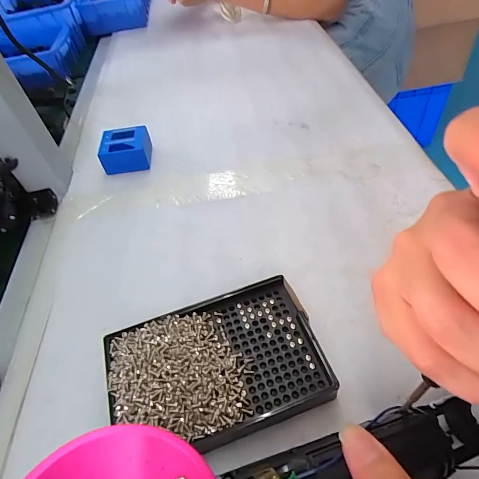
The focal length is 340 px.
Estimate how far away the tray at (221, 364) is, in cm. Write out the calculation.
Edge pixels: (109, 417), (318, 343)
Actual size ≈ 15.1 cm
Apparent size = √((318 − 109)² + (417 − 343)²) = 222 px
Depth = focal length × actual size / apparent size = 340 × 15.1 / 222 = 23.1 cm
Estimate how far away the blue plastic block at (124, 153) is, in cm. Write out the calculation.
Edge pixels: (98, 151), (152, 150)
Actual size ≈ 6.4 cm
Apparent size = √((152 − 98)² + (151 − 150)²) = 54 px
Depth = focal length × actual size / apparent size = 340 × 6.4 / 54 = 40.3 cm
